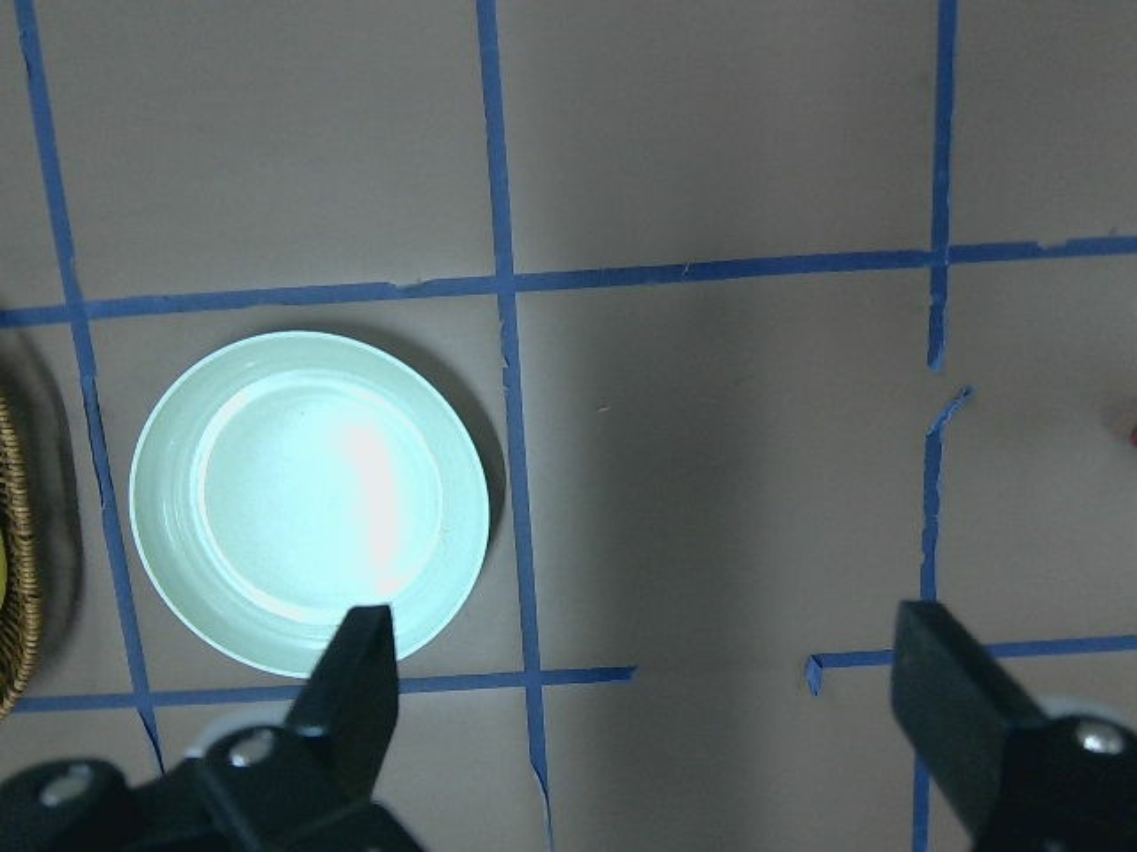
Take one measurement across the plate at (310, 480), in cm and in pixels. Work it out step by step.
True size ≈ 19.7 cm
Edges: (134, 532), (482, 469)
Size in pixels = √((482 - 134)² + (532 - 469)²) = 354 px
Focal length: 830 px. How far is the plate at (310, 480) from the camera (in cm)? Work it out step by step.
Distance = focal length × true size / size in pixels = 830 × 19.7 / 354 = 46.2 cm
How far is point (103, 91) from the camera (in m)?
0.436
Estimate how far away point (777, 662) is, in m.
0.505
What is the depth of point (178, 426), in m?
0.458
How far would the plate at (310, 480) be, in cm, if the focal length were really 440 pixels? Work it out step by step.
Distance = focal length × true size / size in pixels = 440 × 19.7 / 354 = 24.5 cm
